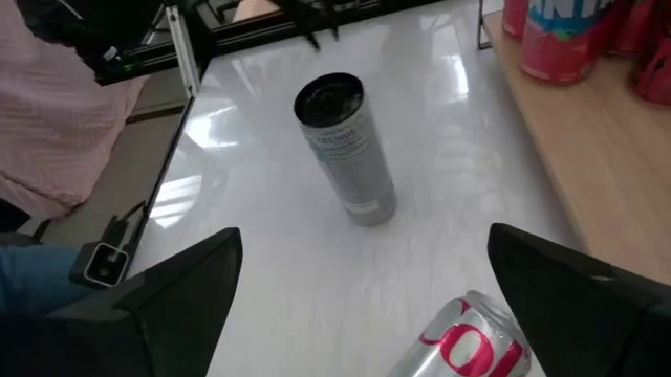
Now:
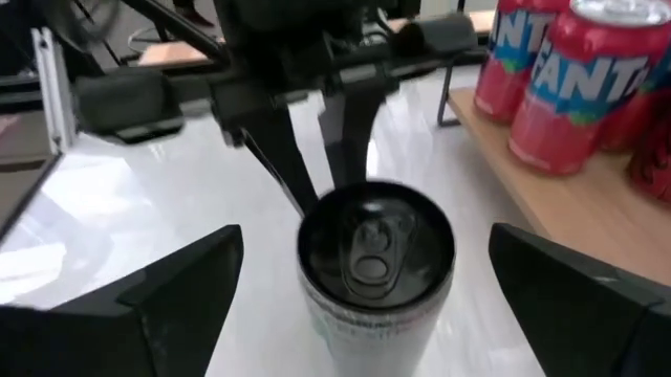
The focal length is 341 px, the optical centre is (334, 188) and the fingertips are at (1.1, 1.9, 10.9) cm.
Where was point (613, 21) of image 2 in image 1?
out of view
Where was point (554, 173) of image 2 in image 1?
[556, 83]
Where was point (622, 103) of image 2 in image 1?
[602, 14]
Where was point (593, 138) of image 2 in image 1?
[586, 49]
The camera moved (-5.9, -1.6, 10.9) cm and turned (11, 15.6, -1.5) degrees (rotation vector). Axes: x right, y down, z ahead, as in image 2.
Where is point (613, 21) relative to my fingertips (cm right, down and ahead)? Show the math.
Match in image 1: out of view, so can't triangulate
Depth: about 19.4 cm
Right of the camera: about 16.1 cm
Down from the camera: about -9.7 cm
From the fingertips = (right, down, depth) - fingertips = (16.1, -9.7, 19.4) - (1.1, 1.9, 10.9) = (15.0, -11.6, 8.5) cm
Is that point where the fingertips would close? no
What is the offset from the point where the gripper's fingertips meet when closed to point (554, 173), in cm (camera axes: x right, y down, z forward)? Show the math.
Match in image 1: (556, 83)
Lens distortion: small
Corrected for the turn = (556, 83) rotated by (-11, -15.6, 1.5) degrees = (438, 164)
Disparity in x = 438 - 554 = -116 px
Pixels from centre = 438 - 334 = 104 px
Depth = (focal length * move right - pixels from centre * move ahead) / disparity = (341 * (-5.9) - 104 * 10.9) / (-116) = (-2011.9 - 1133.6) / (-116) = -3145.5 / (-116) = 27.1 cm
Right of the camera = (x - centre x) * depth / focal length = (554 - 334) * 27.1 / 341 = 17.5 cm
Down from the camera = (y - centre y) * depth / focal length = (173 - 188) * 27.1 / 341 = -1.2 cm
From the fingertips = (right, down, depth) - fingertips = (17.5, -1.2, 27.1) - (1.1, 1.9, 10.9) = (16.4, -3.1, 16.2) cm
Is that point where the fingertips would close? no
